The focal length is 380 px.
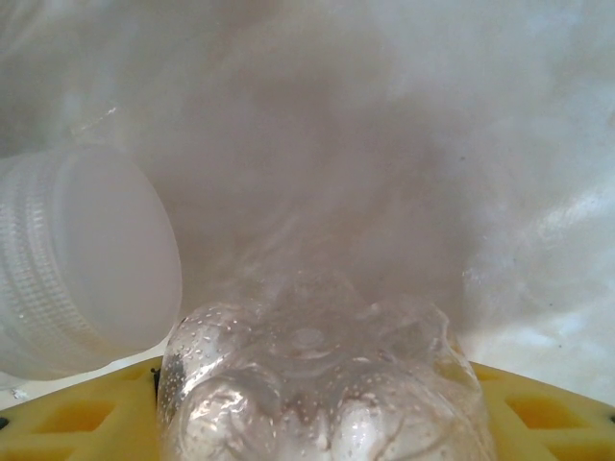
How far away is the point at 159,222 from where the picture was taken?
8.8 centimetres

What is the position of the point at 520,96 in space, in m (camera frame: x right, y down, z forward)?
(0.048, -0.031, 0.085)

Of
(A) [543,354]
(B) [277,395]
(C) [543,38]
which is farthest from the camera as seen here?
(A) [543,354]

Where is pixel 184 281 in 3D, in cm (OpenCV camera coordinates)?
(-3.3, 1.3, 10.1)

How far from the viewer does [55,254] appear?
0.194 ft

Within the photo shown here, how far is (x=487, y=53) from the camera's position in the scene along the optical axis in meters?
0.08

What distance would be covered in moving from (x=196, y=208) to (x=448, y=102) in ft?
0.21

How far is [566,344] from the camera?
104 millimetres

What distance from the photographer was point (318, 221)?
3.75 inches

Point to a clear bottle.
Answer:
(323, 385)

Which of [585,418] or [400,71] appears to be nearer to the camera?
[585,418]

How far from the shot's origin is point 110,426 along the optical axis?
0.203 feet

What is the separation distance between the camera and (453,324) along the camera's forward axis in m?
0.10

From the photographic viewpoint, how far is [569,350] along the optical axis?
0.10m

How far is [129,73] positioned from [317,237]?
59 millimetres

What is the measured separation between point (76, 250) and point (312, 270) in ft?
0.18

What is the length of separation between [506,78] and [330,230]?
53 millimetres

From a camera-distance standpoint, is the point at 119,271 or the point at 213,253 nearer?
the point at 119,271
